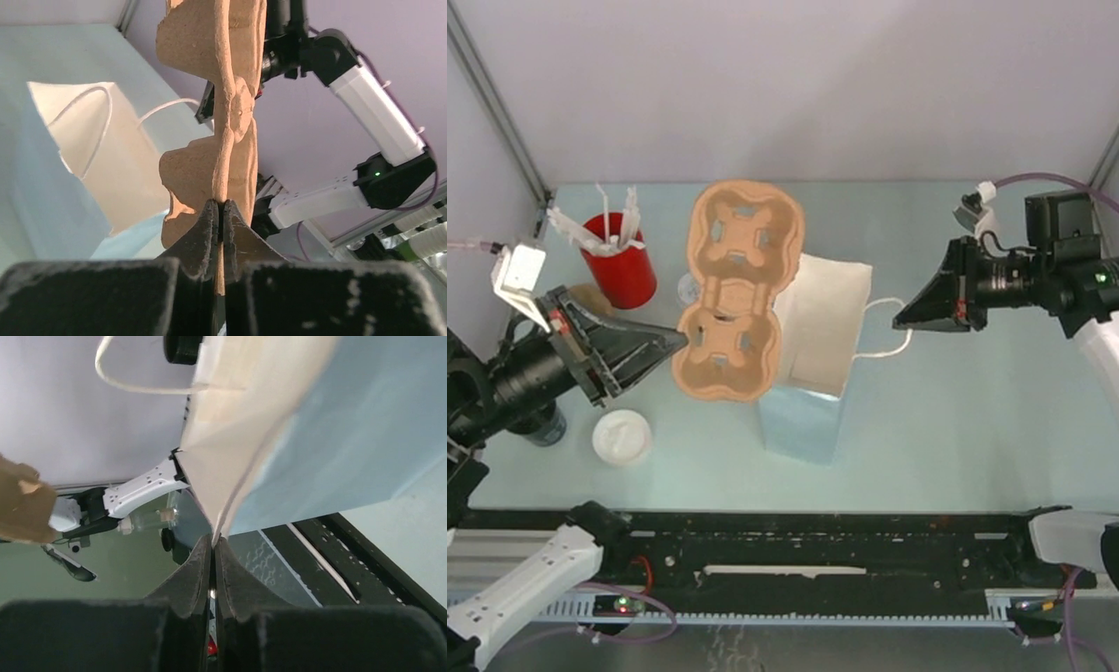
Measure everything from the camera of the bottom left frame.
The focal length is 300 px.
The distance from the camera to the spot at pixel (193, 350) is 59 cm.
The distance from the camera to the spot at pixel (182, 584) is 8 cm.
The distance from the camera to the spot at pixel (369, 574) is 43 cm.
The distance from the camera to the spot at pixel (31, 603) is 3 cm.
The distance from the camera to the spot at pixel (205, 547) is 12 cm.
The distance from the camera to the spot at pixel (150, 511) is 103 cm.
